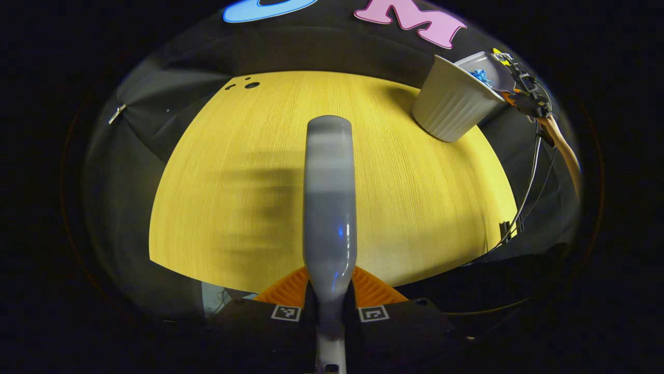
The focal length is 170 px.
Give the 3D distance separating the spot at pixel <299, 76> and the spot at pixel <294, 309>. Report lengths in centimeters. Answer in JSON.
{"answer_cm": 64.5}

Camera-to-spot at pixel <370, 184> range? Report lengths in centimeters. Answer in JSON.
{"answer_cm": 29.4}

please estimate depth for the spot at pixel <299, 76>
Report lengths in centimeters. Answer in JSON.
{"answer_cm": 43.9}

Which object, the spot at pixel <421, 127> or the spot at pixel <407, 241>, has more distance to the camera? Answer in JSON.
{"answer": "spot at pixel <421, 127>"}

